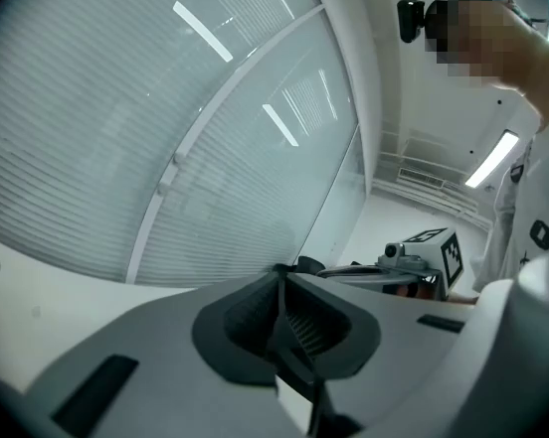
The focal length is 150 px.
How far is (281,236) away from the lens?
90.8cm

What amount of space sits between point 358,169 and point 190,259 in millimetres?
1891

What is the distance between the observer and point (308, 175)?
0.871m

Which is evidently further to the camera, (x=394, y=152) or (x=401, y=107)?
(x=394, y=152)

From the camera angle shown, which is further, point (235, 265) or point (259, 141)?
point (235, 265)

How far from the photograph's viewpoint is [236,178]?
0.535 m

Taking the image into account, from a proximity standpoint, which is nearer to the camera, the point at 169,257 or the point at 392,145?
the point at 169,257

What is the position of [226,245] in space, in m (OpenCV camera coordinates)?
(-0.204, 0.116, 0.624)

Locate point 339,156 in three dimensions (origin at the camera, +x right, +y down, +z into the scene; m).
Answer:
(0.532, -0.507, 1.090)

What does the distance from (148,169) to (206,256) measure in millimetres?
377

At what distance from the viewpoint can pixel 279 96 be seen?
50.5cm

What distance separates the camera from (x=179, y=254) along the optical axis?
48.2 centimetres

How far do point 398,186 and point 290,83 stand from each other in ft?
9.621

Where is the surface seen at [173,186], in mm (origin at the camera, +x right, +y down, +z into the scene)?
(-295, -90, 387)

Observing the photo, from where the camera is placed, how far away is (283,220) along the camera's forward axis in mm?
859

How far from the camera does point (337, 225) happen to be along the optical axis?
1.649 meters

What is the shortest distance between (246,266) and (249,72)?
0.844m

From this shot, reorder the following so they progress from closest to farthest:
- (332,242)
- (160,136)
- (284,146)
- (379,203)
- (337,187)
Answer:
(160,136)
(284,146)
(337,187)
(332,242)
(379,203)

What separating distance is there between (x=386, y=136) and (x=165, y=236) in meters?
3.220

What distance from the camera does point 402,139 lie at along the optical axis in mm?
1853

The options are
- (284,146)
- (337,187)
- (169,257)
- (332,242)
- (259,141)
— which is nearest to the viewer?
(169,257)

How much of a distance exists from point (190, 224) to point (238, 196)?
20.6cm

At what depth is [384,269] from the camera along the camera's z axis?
0.167 m
